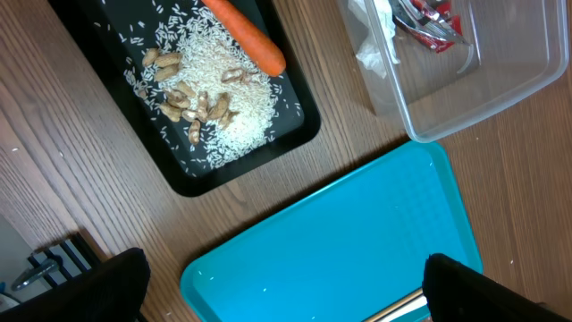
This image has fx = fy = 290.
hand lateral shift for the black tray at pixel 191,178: 118 mm to the left.
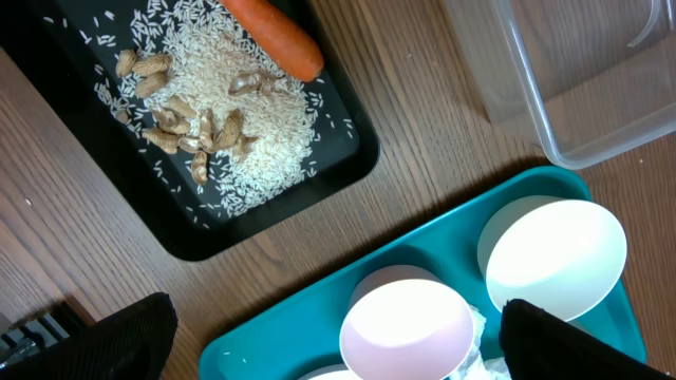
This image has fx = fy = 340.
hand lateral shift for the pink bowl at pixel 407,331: 70 mm to the right.
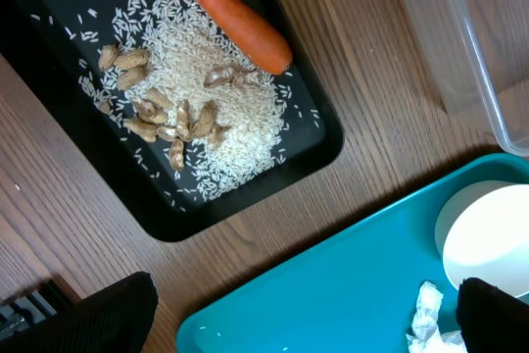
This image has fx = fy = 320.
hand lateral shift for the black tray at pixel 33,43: 211 mm to the left.
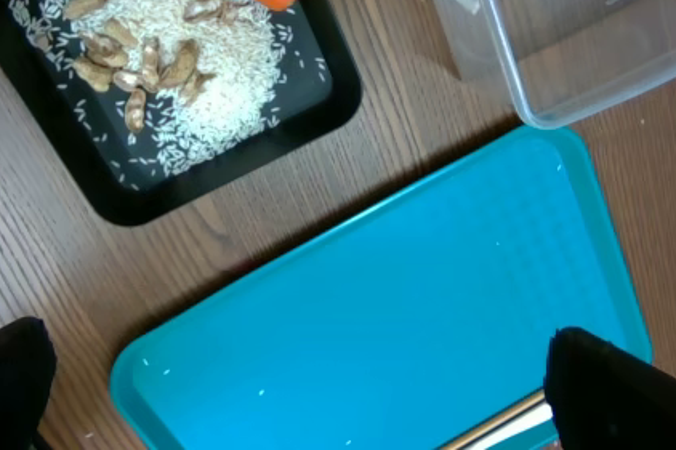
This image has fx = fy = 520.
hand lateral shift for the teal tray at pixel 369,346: 56 mm to the right.
